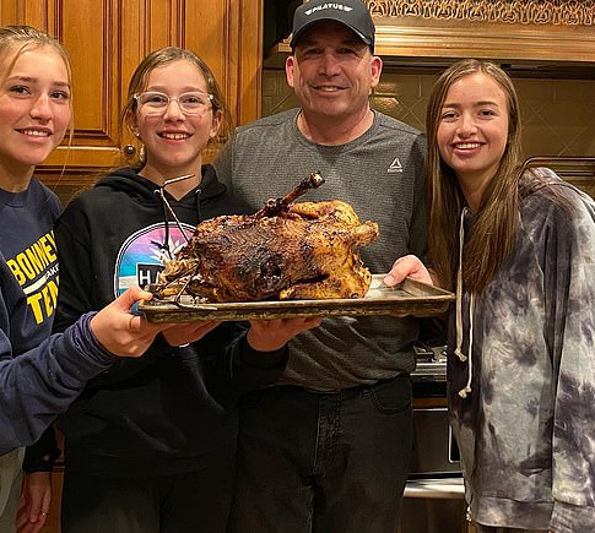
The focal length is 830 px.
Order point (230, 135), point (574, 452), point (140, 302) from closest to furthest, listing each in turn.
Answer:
1. point (140, 302)
2. point (574, 452)
3. point (230, 135)

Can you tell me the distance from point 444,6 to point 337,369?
3.20 feet

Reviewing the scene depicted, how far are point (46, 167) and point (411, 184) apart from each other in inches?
36.1

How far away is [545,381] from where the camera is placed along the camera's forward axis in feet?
4.60

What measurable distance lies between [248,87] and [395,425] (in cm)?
93

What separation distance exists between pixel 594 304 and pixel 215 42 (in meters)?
1.12

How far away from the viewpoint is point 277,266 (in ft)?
3.74

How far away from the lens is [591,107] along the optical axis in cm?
254

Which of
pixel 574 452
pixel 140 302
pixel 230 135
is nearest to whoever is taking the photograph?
pixel 140 302

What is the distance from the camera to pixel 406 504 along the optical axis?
1773 millimetres

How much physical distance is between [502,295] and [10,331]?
2.62 ft

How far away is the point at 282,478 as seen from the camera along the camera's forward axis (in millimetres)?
1533

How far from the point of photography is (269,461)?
1.53 metres

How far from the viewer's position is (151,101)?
53.7 inches

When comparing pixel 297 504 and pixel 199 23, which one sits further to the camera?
pixel 199 23

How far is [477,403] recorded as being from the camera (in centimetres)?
146

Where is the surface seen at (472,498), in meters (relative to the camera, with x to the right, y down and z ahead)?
(0.31, 0.41, 1.48)

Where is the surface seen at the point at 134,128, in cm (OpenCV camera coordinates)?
(-28, -24, 142)

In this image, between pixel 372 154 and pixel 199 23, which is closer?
pixel 372 154

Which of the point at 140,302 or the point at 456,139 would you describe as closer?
the point at 140,302

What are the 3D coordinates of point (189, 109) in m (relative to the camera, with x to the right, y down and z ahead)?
(-0.18, -0.26, 1.36)

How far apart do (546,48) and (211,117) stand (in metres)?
0.99

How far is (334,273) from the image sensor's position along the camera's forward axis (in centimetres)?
118
